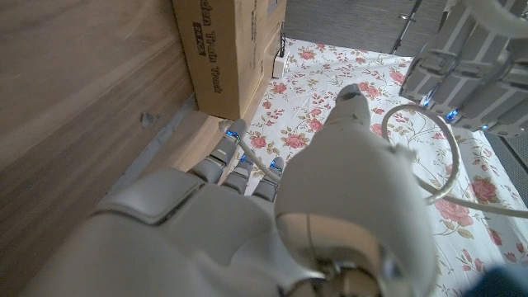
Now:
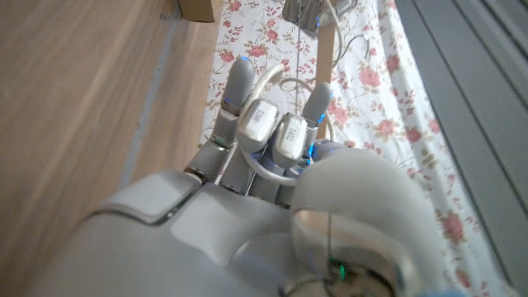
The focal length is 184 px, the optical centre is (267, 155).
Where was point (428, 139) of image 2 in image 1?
out of view
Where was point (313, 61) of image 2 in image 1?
hidden
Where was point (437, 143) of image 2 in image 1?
out of view
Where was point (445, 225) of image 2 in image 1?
out of view
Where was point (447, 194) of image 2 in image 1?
out of view
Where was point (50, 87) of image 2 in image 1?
out of view
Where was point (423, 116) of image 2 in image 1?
out of view
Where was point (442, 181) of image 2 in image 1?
out of view
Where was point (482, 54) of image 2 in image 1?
out of view
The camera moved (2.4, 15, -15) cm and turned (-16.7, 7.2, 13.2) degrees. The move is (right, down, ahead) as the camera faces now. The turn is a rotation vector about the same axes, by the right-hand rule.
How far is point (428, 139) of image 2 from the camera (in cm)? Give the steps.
In image 1: out of view, so can't triangulate
Depth: about 63.2 cm
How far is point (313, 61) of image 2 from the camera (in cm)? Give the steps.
In image 1: hidden, so can't triangulate
Depth: about 71.9 cm
